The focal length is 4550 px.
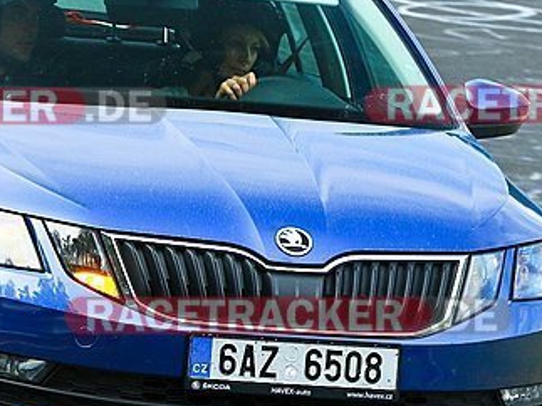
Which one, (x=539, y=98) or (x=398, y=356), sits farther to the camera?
(x=539, y=98)

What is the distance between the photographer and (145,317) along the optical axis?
997cm

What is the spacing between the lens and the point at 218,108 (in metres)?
12.1

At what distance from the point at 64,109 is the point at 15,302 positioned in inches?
72.5

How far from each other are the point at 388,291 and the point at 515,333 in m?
0.49

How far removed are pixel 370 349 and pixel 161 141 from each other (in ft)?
4.03

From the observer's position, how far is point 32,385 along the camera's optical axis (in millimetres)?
10108

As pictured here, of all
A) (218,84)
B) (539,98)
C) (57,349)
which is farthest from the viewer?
(539,98)

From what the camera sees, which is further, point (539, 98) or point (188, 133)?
point (539, 98)

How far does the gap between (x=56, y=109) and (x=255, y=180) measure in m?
1.20

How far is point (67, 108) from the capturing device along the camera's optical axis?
39.0 feet

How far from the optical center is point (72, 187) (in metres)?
10.4

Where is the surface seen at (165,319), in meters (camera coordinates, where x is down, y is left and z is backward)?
(0.26, 0.23, -9.98)

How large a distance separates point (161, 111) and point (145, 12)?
2.86 ft

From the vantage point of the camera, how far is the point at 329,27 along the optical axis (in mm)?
13237

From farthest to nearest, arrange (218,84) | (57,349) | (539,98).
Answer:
(539,98)
(218,84)
(57,349)

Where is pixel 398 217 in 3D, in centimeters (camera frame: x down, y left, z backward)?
(3, -30, -1069)

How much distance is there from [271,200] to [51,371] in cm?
76

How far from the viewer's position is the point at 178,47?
494 inches

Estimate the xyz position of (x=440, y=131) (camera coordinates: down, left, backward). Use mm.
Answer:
(-198, -471, -12654)

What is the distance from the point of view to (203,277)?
33.1 feet

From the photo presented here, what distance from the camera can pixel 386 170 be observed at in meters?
11.4
